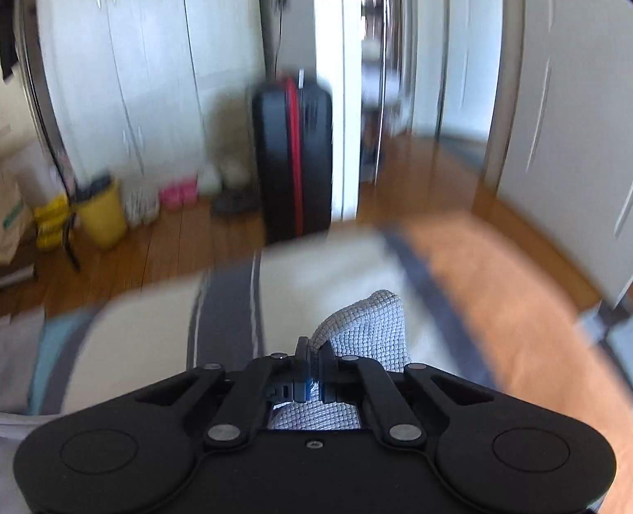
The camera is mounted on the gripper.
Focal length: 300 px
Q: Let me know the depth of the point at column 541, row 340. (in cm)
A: That's 21.0 cm.
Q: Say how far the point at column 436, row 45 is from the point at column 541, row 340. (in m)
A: Looks like 2.285 m.
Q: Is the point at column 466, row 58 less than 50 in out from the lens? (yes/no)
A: No
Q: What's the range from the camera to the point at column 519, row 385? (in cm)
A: Approximately 18.1 cm.
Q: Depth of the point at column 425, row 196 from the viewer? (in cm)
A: That's 135.9 cm.
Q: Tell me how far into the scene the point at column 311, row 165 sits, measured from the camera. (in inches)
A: Maybe 34.2 in.
